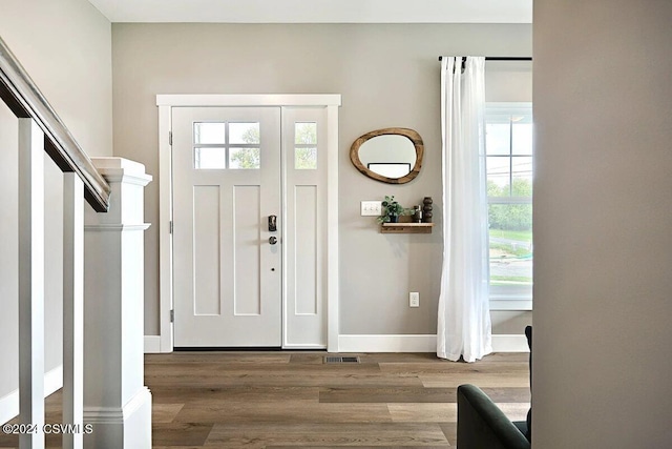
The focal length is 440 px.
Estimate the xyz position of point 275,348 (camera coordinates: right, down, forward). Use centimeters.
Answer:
(-50, 102, 359)

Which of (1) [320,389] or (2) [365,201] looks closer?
(1) [320,389]

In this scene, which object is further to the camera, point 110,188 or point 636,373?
point 110,188

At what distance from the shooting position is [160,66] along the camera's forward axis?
11.6ft

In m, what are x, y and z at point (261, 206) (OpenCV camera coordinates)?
(-0.61, -0.15, 3.58)

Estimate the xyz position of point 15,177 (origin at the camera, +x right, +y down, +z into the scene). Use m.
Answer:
(-1.79, -0.26, 2.43)

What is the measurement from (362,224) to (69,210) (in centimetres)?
270

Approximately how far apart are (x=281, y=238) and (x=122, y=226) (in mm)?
2267

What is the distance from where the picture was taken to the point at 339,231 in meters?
3.59

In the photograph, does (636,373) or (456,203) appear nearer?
(636,373)

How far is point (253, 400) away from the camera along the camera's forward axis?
259cm

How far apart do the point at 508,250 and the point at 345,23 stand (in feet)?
7.52

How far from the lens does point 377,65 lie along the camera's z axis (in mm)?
3553

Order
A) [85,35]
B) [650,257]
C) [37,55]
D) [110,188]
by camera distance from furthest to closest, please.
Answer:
[85,35] > [37,55] > [110,188] > [650,257]

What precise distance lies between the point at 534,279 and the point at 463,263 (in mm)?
2612

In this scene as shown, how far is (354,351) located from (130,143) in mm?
2491

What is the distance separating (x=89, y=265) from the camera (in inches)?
52.4

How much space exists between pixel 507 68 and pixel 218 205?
2.60 m

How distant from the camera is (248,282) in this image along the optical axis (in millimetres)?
3596

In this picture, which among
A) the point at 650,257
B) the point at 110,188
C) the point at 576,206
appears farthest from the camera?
the point at 110,188

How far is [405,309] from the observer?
3586 millimetres

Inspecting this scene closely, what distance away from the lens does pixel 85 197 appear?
3.95ft

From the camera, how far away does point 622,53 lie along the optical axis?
0.60 m
